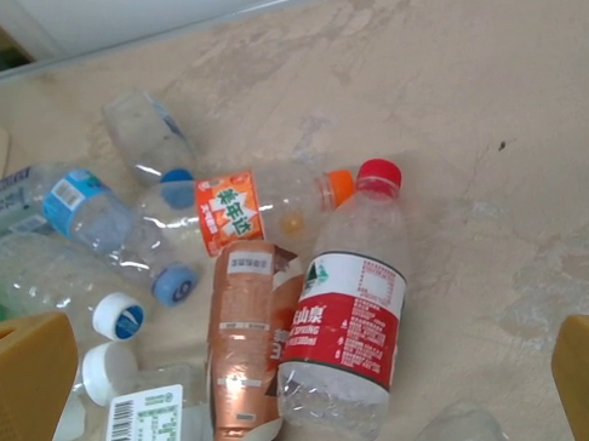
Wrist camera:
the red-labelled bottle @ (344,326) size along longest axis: 17.4cm
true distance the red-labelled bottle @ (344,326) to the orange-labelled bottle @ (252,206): 11.1cm
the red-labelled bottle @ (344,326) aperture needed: 5.6cm
